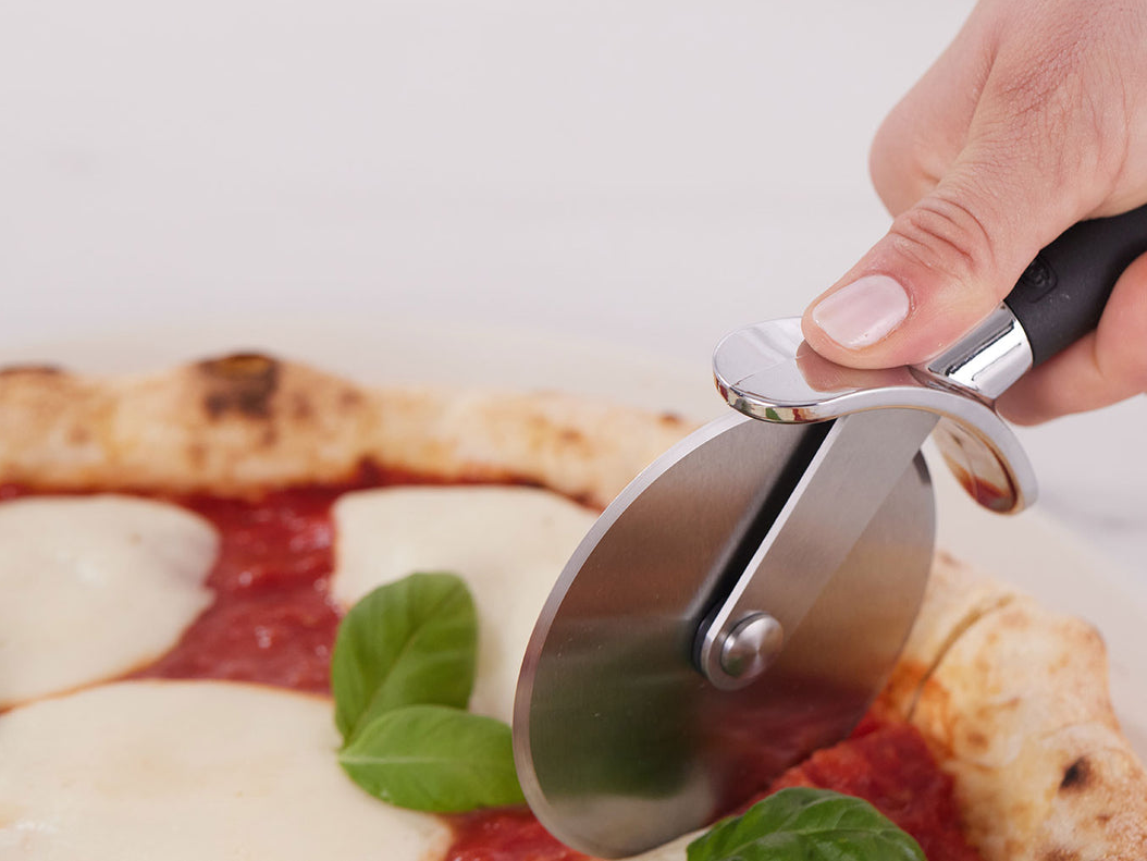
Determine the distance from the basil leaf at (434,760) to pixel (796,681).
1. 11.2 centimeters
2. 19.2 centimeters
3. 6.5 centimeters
3
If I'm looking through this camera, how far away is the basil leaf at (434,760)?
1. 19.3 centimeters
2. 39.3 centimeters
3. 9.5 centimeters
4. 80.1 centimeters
2
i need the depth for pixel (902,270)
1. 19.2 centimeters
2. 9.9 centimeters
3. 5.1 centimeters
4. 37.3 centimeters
4
